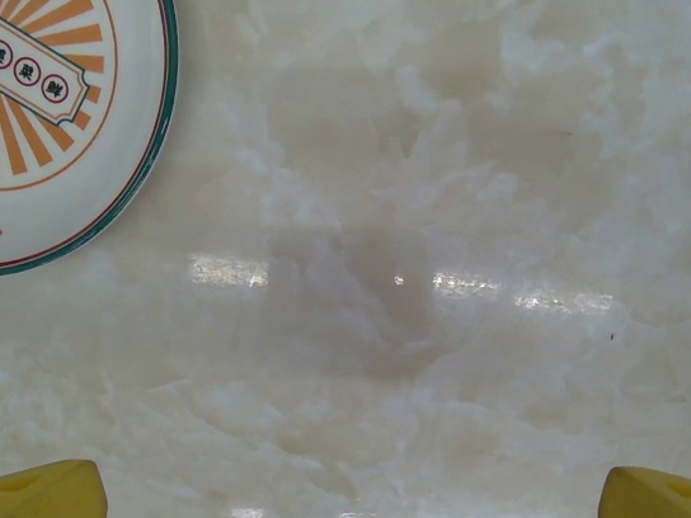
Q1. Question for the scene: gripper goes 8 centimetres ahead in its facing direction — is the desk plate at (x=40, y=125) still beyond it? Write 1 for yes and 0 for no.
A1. 1

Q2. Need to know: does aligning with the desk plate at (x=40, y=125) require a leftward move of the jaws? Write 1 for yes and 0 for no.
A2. 1

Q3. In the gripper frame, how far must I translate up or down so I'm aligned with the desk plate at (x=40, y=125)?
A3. up by 4.6 centimetres

